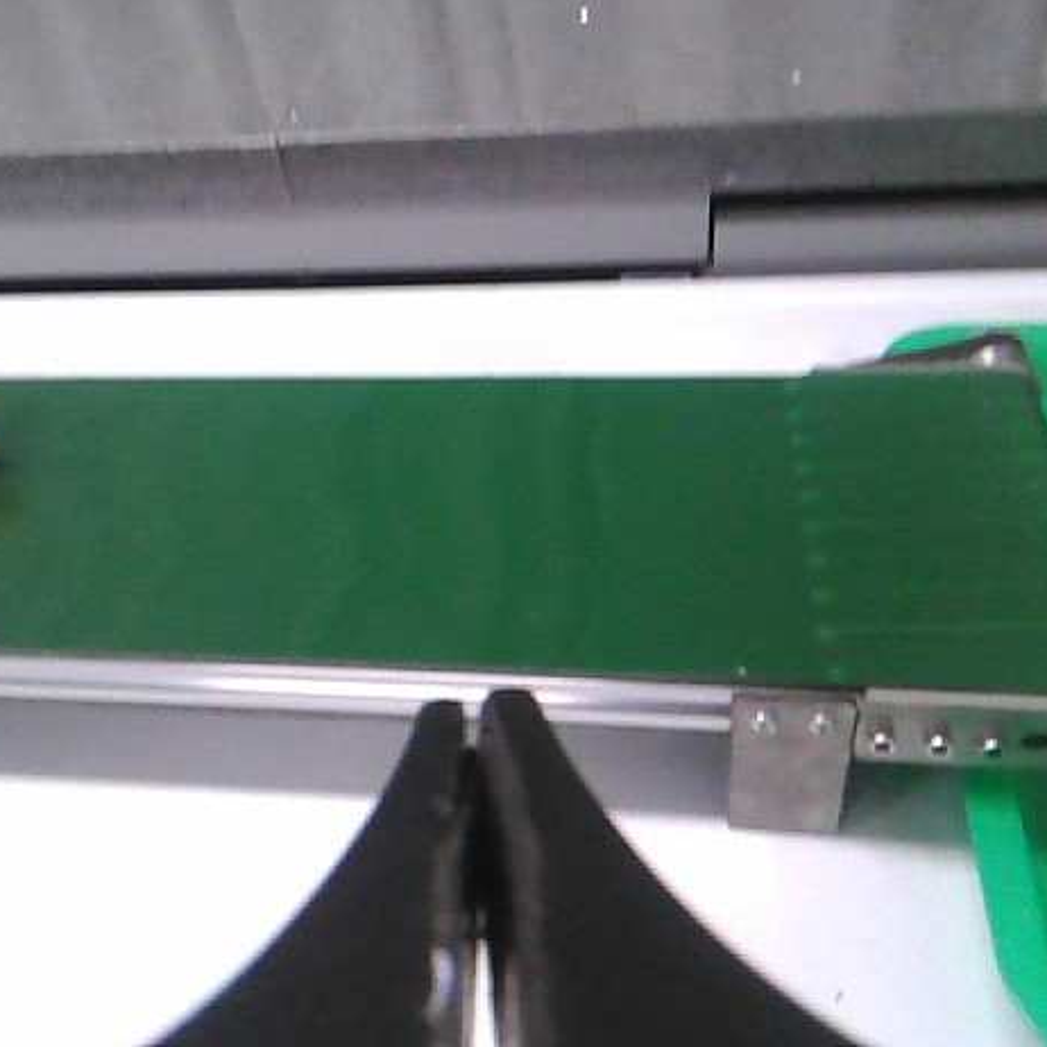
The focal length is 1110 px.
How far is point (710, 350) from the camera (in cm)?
55.3
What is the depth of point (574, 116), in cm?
56.0
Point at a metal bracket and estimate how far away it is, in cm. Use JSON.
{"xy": [789, 735], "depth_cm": 32.4}
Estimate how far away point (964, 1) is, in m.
0.61
